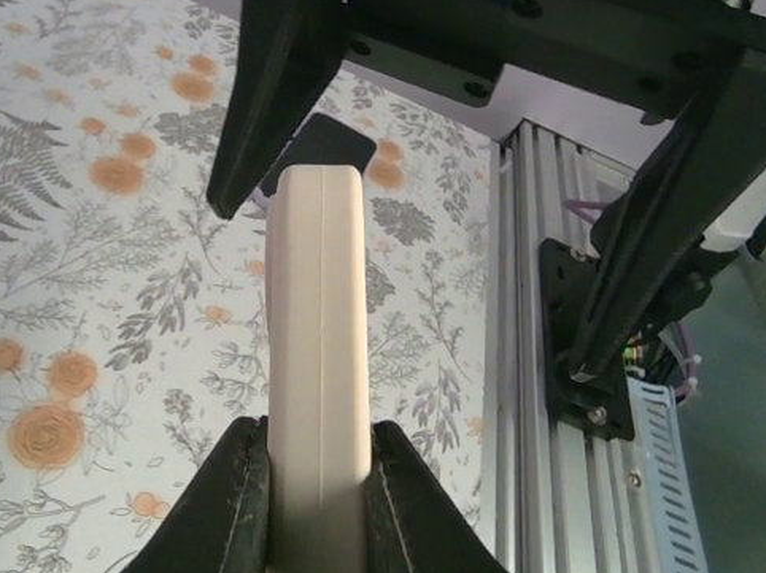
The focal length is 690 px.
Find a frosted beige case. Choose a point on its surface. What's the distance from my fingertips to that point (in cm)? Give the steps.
Where the fingertips would meet: pixel (318, 457), depth ~ 9.5 cm
Frosted beige case: pixel (313, 227), depth ~ 9.0 cm
Forward = object depth - fingertip depth = 9.0 - 9.5 = -0.5 cm
Right of the fingertips ~ -0.1 cm
Down from the fingertips ~ -3.2 cm
Distance = sqrt(forward**2 + right**2 + down**2) = sqrt((-0.5)**2 + (-0.1)**2 + (-3.2)**2) = 3.2 cm
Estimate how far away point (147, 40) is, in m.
0.667
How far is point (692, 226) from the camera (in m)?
0.151
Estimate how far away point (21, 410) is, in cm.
38.0
